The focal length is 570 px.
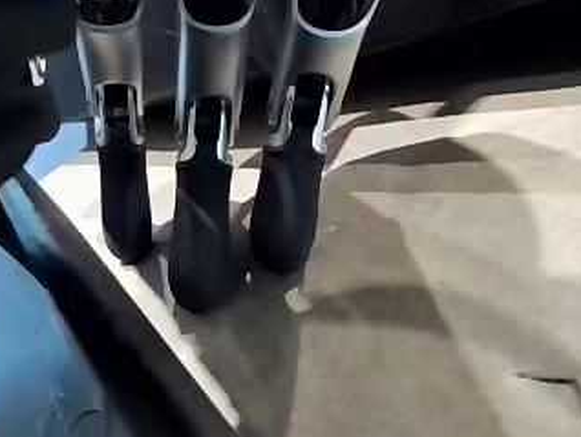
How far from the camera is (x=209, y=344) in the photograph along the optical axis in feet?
0.407

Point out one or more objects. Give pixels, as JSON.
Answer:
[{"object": "brown cardboard", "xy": [501, 297]}]

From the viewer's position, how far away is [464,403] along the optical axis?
0.098 m

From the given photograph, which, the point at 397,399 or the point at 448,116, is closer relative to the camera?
the point at 397,399

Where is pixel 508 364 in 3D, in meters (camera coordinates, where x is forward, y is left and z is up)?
(0.101, -0.034, -0.024)

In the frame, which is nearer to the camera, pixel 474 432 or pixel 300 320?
pixel 474 432

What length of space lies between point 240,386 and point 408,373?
31mm

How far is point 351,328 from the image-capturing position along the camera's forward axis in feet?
0.380

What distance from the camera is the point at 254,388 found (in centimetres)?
11.1

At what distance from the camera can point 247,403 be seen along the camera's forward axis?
11.0cm

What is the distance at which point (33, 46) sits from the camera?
5.4cm

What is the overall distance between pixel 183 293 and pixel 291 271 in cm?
2.6

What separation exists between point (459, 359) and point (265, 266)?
48 mm

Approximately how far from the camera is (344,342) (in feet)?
0.374

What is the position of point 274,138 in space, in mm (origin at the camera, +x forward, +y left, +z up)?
(123, 4, 17)

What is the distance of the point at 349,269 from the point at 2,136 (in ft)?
0.285

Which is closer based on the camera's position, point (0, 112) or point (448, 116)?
point (0, 112)

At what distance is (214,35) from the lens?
12.3cm
